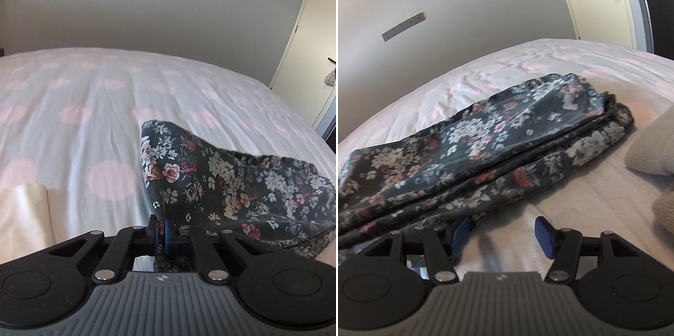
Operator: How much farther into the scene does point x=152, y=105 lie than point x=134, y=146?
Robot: ~11.5 cm
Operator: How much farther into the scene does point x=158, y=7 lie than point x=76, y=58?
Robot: ~14.6 cm
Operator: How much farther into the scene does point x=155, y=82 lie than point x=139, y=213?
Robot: ~30.5 cm
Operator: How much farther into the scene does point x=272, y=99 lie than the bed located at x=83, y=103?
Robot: ~38.3 cm
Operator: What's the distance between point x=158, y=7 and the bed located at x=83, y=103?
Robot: ~81.9 cm
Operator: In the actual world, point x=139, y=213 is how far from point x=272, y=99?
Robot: ~82.2 cm
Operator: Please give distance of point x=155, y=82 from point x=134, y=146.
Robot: ~30.8 cm
